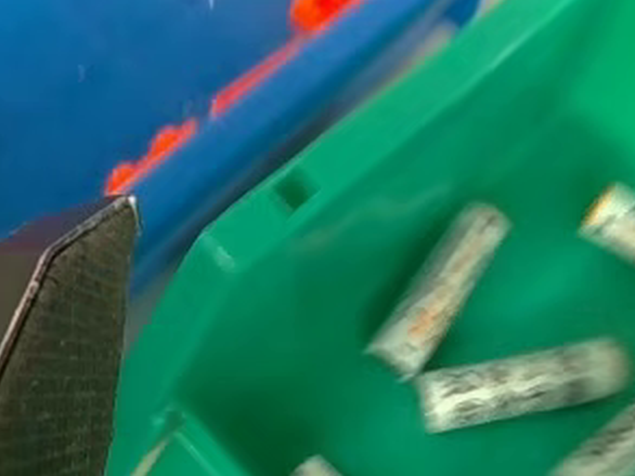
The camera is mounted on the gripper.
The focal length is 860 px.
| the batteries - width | 14mm |
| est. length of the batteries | 53mm |
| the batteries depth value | 203mm |
